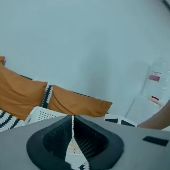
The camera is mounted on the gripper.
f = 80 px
- the basket seen at (42, 112) depth value (cm): 43
- the surface at (36, 119) depth value (cm): 43
- the surface at (95, 100) depth value (cm): 66
- the surface at (55, 50) depth value (cm): 59
- the surface at (122, 98) depth value (cm): 88
